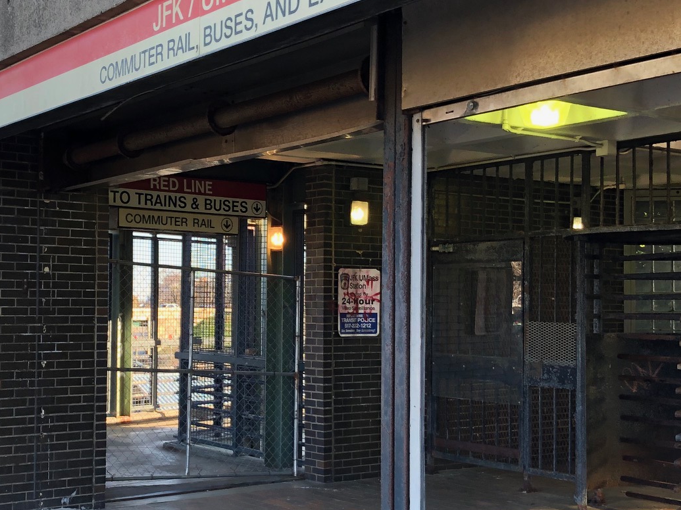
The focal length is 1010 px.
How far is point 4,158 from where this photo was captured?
328 inches

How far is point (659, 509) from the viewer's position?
30.1ft

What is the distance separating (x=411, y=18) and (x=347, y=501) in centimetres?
541

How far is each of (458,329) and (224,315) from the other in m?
2.59

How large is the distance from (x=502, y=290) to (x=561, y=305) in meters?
0.68

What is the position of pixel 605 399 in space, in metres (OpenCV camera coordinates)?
(2.33, 1.28, 9.07)

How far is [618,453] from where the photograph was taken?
910 cm

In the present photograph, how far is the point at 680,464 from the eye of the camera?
813 centimetres

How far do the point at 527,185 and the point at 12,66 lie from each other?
18.1ft

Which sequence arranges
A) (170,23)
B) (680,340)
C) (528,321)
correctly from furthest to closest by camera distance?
1. (528,321)
2. (680,340)
3. (170,23)

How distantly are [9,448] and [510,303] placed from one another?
5.12 m

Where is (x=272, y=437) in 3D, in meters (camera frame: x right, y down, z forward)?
(-0.74, 1.96, 10.79)

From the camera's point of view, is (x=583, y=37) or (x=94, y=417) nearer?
(x=583, y=37)

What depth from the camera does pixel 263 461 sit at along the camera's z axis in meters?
10.9

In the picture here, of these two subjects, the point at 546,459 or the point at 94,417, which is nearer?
the point at 94,417

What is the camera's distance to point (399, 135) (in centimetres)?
501

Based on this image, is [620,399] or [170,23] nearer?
[170,23]

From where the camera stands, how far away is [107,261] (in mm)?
9022

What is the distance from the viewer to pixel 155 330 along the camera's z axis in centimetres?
1160

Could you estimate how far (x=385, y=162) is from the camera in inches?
198

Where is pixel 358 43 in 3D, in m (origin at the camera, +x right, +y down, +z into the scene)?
(0.10, -1.24, 6.02)

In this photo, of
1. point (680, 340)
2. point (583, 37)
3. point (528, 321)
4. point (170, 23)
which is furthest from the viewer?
point (528, 321)

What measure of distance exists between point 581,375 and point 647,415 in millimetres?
680
